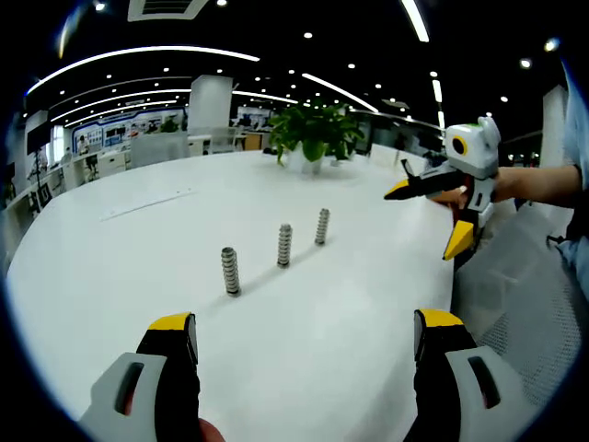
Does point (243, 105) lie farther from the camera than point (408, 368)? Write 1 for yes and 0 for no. 1
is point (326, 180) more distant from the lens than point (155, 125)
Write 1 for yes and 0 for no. 0
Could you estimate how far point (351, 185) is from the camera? 26.5 inches
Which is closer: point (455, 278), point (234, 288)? Point (234, 288)
